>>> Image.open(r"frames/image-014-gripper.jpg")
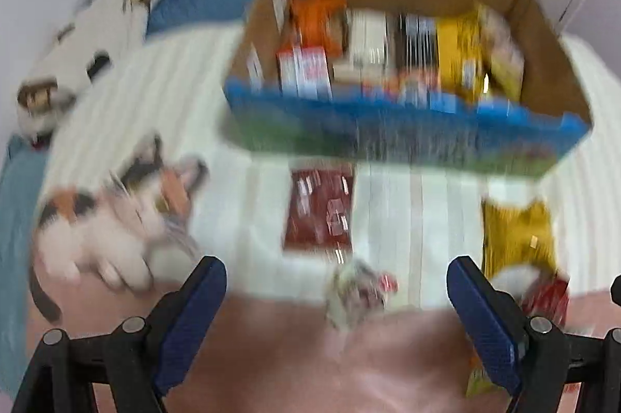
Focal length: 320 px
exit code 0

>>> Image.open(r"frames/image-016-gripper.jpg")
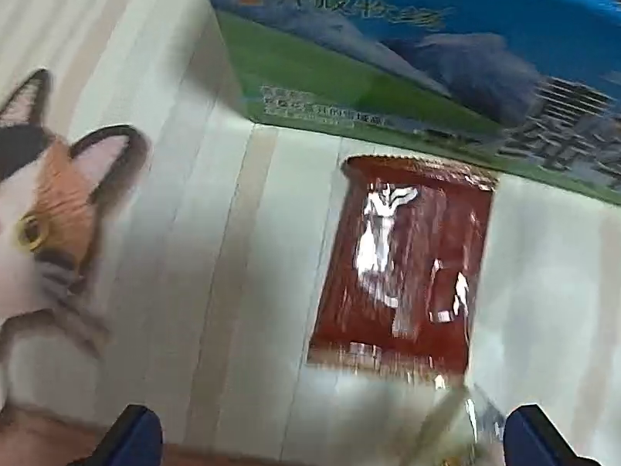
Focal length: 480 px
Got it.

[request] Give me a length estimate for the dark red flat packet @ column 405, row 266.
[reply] 87 mm
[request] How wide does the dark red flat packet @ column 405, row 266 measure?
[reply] 59 mm
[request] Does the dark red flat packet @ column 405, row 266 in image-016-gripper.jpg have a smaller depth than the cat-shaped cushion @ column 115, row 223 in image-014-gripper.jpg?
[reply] yep
